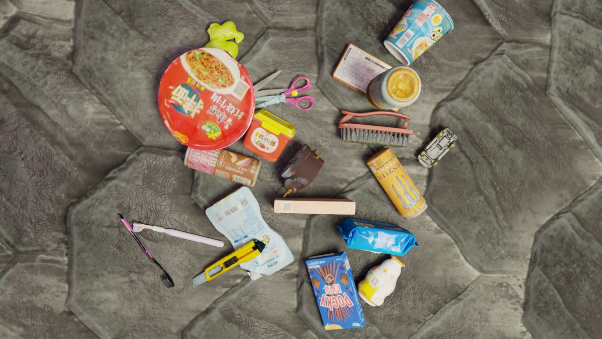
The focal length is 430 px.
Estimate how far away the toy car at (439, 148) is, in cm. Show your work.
Opposite edges: (453, 132), (422, 165)
Physical size ≈ 9.4 cm
Size in the image = √((453 - 422)² + (165 - 132)²) = 45 px
Distance = focal length × physical size / size in the image = 430 × 9.4 / 45 = 89.8 cm
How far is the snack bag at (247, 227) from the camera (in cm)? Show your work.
Opposite edges: (225, 197), (275, 272)
Physical size ≈ 18.7 cm
Size in the image = √((275 - 225)² + (272 - 197)²) = 90 px
Distance = focal length × physical size / size in the image = 430 × 18.7 / 90 = 89.3 cm
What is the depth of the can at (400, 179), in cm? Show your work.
Opposite edges: (376, 153), (418, 215)
Physical size ≈ 15.4 cm
Size in the image = √((418 - 376)² + (215 - 153)²) = 75 px
Distance = focal length × physical size / size in the image = 430 × 15.4 / 75 = 88.3 cm
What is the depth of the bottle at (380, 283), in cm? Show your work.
Opposite edges: (399, 259), (364, 301)
Physical size ≈ 11.2 cm
Size in the image = √((399 - 364)² + (301 - 259)²) = 55 px
Distance = focal length × physical size / size in the image = 430 × 11.2 / 55 = 87.6 cm
